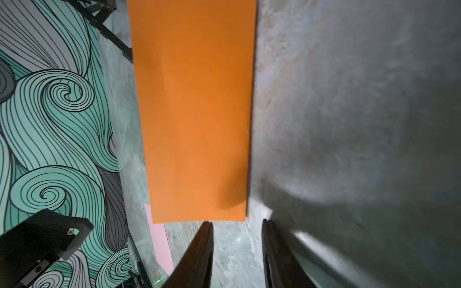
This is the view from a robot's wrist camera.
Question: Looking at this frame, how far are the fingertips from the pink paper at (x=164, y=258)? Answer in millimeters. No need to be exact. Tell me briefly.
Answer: Estimated at 270 mm.

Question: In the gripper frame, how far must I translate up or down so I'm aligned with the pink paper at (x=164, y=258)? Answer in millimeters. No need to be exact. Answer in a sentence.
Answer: Move 213 mm down.

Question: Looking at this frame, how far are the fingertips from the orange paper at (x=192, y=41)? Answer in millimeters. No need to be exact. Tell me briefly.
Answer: Estimated at 105 mm.

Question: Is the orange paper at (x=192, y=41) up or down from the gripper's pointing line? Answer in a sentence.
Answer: It's up in the gripper's frame.

